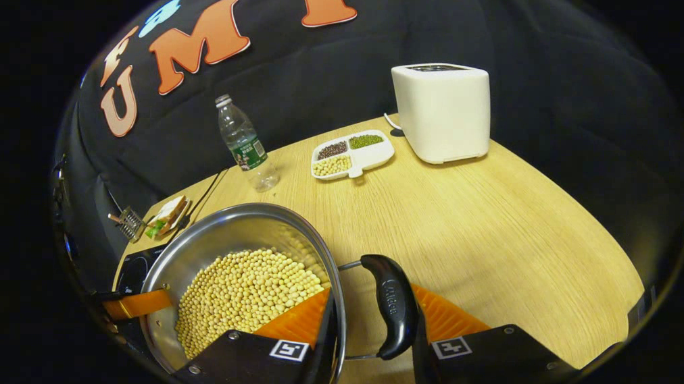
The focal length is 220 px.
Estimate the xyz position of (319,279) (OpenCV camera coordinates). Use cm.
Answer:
(-2.3, 9.1, 18.5)

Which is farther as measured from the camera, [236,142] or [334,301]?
[236,142]

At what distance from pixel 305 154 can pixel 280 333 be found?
471 mm

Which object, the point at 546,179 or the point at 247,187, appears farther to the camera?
the point at 247,187

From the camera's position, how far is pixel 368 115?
654mm

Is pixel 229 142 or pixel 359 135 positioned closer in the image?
pixel 229 142

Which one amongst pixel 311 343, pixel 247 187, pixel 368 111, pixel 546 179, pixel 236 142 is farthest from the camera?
pixel 368 111

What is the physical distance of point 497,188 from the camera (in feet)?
0.787

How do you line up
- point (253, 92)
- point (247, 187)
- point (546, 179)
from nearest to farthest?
point (546, 179) → point (247, 187) → point (253, 92)

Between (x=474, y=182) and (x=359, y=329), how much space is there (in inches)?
10.14

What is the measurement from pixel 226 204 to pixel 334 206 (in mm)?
272

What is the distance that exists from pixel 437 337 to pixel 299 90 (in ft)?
2.239

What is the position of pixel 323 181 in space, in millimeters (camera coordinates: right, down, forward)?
(-33, -20, 384)

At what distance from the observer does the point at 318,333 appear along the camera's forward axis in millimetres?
81

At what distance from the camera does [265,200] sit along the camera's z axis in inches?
15.47

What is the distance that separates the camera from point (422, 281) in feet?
0.591

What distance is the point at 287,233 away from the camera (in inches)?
7.54

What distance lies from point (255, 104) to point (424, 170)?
54.5 cm

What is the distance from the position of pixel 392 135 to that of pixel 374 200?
22.9cm

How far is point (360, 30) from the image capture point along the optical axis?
46.8 centimetres

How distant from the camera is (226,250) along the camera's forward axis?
9.17 inches

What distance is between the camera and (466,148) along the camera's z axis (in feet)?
0.926

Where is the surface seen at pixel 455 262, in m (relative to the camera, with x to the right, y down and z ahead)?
(0.111, 0.081, 0.184)
